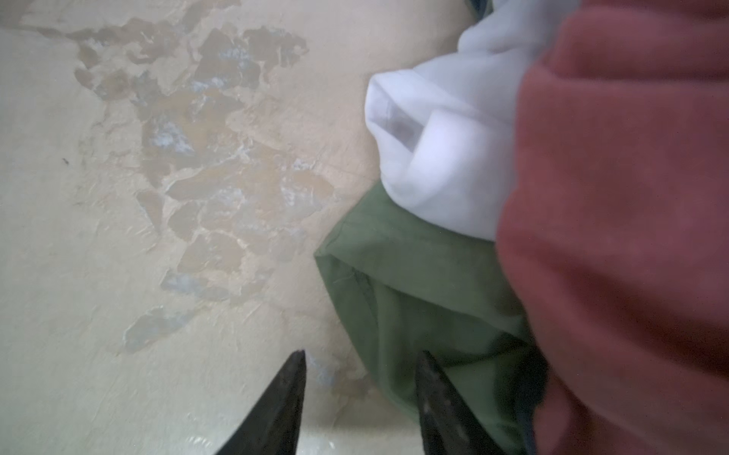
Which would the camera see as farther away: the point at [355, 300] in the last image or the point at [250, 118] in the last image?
The point at [250, 118] in the last image is deeper.

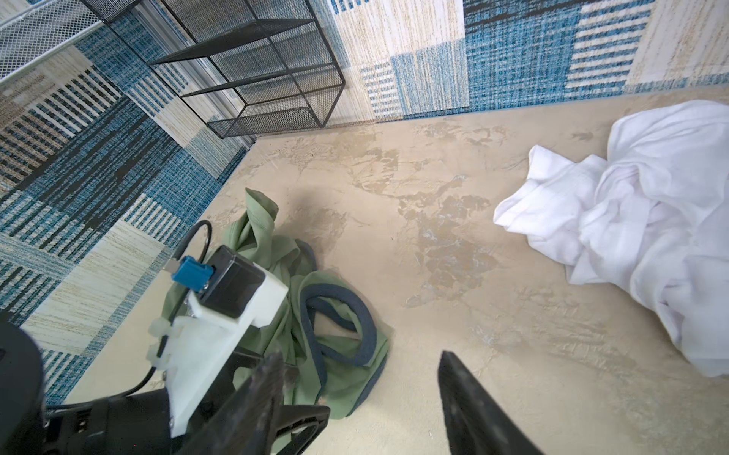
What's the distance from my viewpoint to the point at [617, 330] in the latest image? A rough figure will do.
The point at [617, 330] in the latest image sits about 0.23 m away.

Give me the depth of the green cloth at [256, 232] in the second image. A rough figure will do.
The green cloth at [256, 232] in the second image sits about 0.35 m away.

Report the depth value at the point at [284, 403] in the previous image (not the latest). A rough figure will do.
I'd say 0.07 m.

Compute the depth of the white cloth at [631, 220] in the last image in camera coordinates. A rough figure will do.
It's 0.22 m away.

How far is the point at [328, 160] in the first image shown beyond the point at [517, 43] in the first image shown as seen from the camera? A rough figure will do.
By about 0.04 m.

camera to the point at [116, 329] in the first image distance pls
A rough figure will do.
About 0.12 m.

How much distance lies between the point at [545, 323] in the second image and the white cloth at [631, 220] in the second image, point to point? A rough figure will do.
Roughly 0.11 m.

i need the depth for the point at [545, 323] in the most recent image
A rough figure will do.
The point at [545, 323] in the most recent image sits about 0.25 m away.

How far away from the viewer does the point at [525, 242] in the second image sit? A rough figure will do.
Its depth is about 0.30 m.

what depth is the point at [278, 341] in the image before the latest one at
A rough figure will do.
Approximately 0.12 m.

